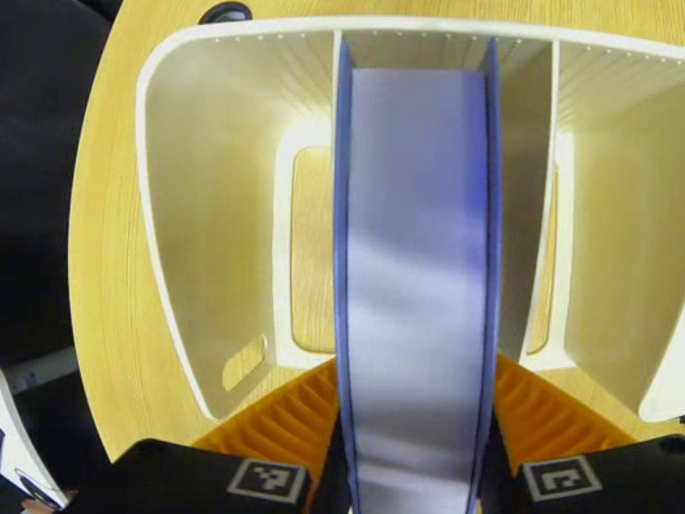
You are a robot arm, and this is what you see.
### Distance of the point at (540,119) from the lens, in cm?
The camera is 13.6 centimetres from the point at (540,119).

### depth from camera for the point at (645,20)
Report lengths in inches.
It's 9.6 inches away.

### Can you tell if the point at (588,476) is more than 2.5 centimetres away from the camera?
yes

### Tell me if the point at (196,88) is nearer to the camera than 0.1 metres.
no

